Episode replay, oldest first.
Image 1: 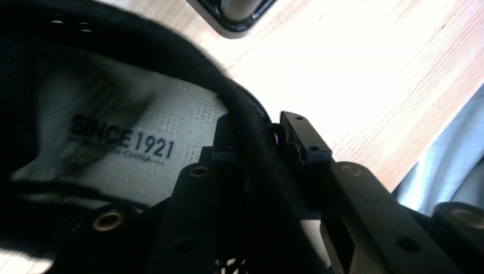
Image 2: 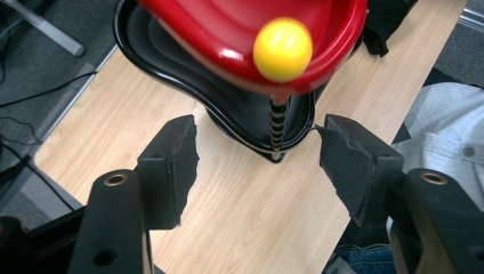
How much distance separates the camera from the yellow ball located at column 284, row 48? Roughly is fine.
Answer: Close to 12 cm.
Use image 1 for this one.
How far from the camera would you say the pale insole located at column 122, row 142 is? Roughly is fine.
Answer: It's about 12 cm away.
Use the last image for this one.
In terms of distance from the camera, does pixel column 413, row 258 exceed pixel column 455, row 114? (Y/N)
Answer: N
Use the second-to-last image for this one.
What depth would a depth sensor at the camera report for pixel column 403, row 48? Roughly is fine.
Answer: Depth: 17 cm.
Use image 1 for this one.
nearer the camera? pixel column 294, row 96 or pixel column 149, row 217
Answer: The nearer one is pixel column 149, row 217.
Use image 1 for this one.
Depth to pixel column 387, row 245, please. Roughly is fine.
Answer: I'd estimate 5 cm.
